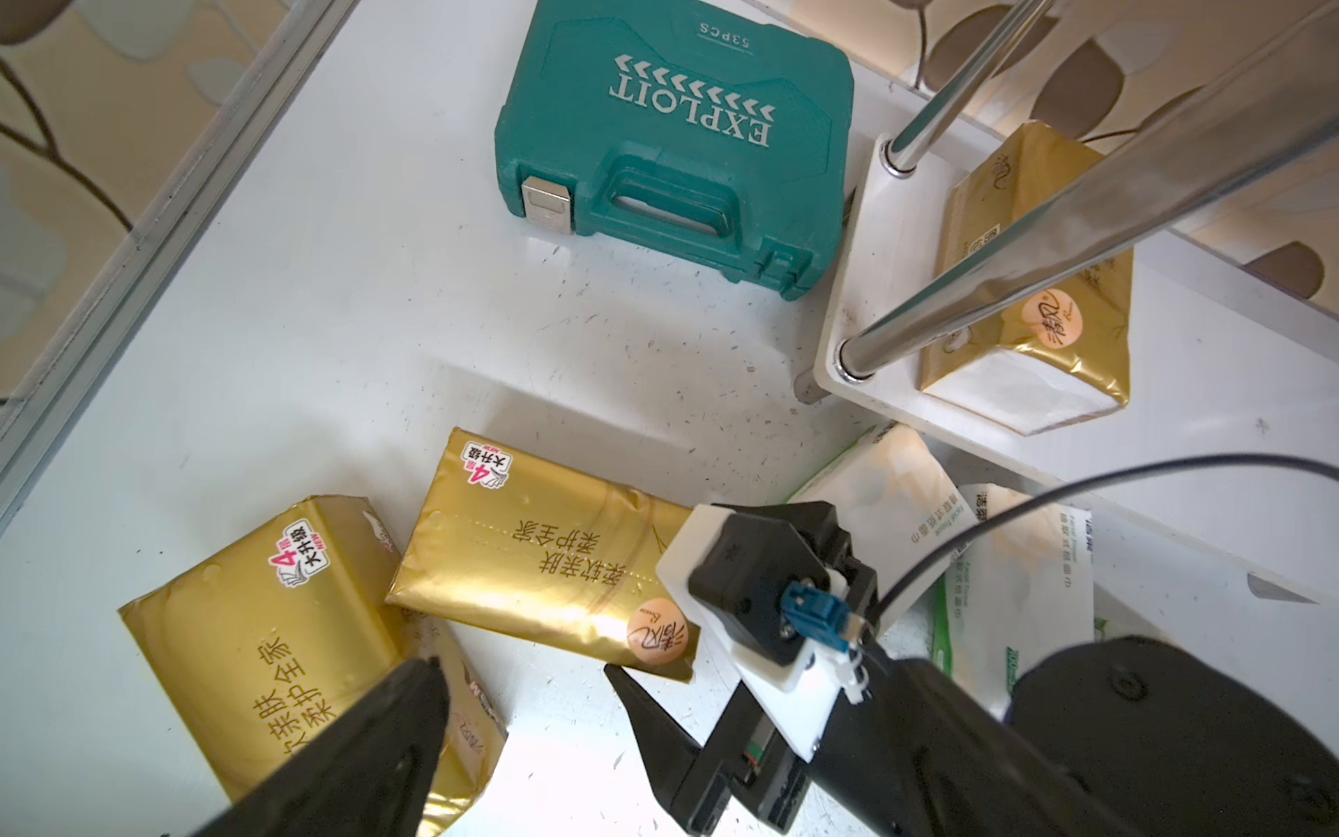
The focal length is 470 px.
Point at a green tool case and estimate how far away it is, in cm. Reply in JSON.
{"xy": [676, 117], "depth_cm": 32.5}
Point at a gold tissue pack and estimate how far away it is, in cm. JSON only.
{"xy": [272, 635], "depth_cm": 20.2}
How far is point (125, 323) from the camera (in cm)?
31.6
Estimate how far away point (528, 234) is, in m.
0.345
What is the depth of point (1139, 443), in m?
0.338
